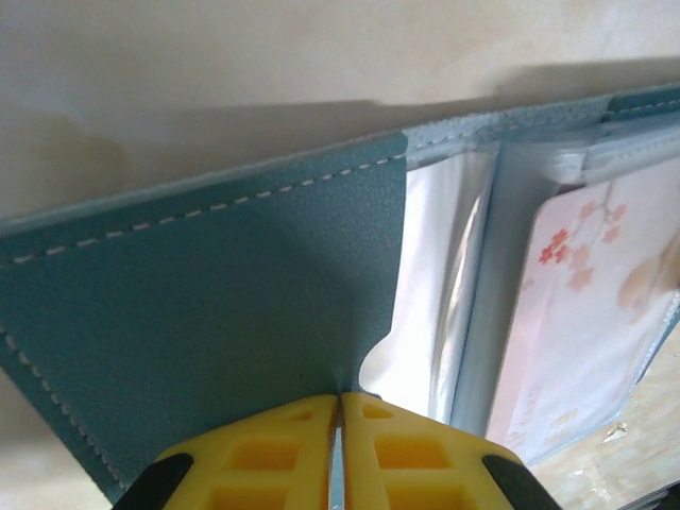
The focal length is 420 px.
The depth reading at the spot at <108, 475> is 0.071 m.
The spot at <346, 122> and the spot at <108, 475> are 0.071 m apart.
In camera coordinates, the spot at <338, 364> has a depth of 0.081 m.
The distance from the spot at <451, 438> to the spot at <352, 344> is 0.023 m.
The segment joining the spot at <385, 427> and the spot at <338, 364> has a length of 0.015 m.
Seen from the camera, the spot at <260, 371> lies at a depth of 0.073 m.
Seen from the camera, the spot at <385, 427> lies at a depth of 0.072 m.
